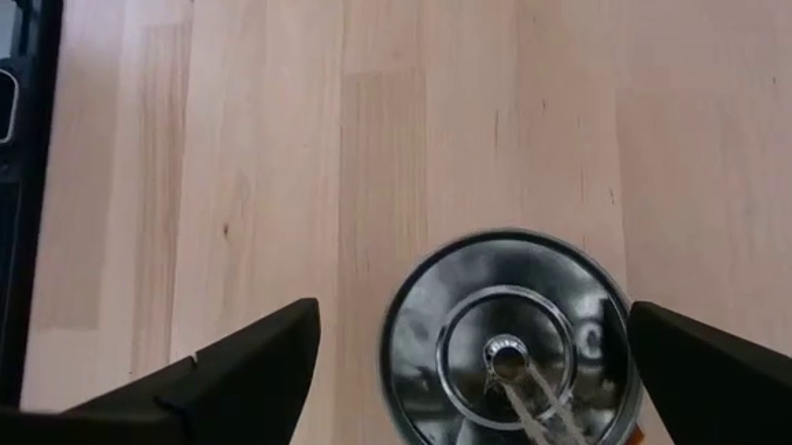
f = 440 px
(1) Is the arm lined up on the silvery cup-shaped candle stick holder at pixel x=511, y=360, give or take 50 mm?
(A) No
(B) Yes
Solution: (B)
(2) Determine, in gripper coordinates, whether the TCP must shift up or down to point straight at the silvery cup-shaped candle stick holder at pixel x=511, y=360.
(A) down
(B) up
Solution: (A)
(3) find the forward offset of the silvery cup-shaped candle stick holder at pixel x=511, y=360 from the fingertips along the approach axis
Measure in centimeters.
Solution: 1.3 cm
